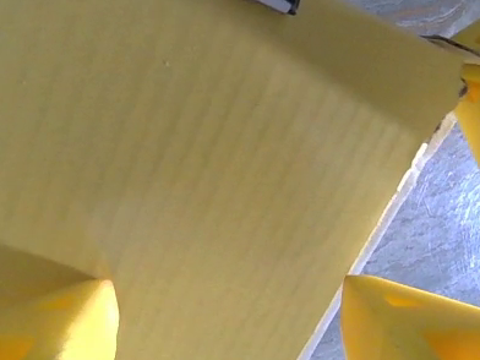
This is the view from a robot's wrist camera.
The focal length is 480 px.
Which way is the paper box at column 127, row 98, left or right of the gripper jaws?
The paper box at column 127, row 98? left.
